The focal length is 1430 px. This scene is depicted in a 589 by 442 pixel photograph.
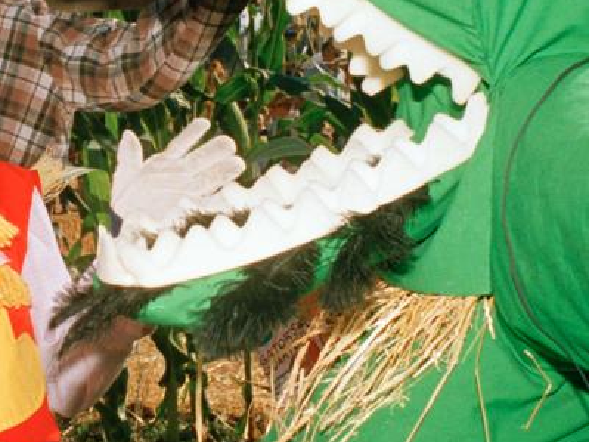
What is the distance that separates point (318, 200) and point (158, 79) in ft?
1.90

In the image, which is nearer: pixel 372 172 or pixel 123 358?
pixel 372 172

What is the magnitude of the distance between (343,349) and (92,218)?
4.35 feet

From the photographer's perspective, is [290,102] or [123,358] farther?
[290,102]

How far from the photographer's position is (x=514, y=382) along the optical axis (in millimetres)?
1215

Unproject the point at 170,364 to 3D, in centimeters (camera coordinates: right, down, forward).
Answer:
(-23, 26, 261)

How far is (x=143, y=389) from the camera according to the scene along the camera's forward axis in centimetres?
426

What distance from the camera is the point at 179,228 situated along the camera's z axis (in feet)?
4.03

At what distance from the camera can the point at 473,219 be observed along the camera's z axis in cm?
120

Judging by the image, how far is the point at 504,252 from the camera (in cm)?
117

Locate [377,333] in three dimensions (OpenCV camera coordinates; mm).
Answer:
(71, 97, 1259)

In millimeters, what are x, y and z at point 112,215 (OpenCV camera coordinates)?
(-187, -6, 1464)

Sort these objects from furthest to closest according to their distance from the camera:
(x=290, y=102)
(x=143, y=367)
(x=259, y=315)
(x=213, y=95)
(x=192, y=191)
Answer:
(x=143, y=367), (x=290, y=102), (x=213, y=95), (x=192, y=191), (x=259, y=315)

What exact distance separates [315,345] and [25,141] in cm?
67

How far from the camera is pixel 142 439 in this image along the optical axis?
3.73 metres

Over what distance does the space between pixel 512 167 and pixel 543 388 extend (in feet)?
0.65

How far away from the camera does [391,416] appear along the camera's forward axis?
1.24 metres

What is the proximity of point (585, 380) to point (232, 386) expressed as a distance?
3.64 m

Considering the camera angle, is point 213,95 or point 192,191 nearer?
point 192,191

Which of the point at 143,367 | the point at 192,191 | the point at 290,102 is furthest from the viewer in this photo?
the point at 143,367

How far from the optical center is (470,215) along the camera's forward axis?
3.94 ft

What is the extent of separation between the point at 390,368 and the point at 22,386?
0.43 meters

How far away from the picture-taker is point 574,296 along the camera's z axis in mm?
1062
